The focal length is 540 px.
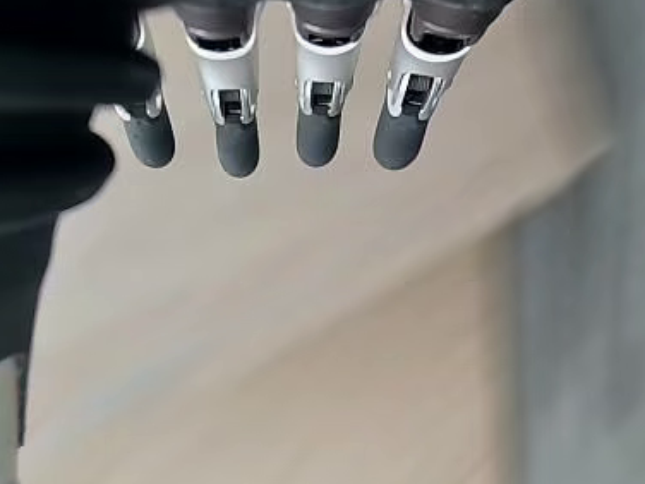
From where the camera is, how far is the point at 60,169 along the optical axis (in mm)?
57

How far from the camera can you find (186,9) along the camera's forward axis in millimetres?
98

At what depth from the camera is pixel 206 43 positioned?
135mm

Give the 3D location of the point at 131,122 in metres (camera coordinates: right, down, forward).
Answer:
(-0.066, -0.041, 0.180)

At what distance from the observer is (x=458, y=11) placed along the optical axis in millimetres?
128

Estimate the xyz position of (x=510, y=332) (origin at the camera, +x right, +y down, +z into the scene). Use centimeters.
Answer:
(29.2, 14.7, 92.7)

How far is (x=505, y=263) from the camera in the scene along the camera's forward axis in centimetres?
88.6

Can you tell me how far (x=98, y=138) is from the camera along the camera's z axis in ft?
0.211

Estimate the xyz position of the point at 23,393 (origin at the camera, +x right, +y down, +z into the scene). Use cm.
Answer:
(-4.4, 2.3, 7.2)

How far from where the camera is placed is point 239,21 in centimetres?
12.9

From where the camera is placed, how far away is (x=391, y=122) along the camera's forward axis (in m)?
0.203

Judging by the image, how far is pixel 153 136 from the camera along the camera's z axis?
7.38 inches
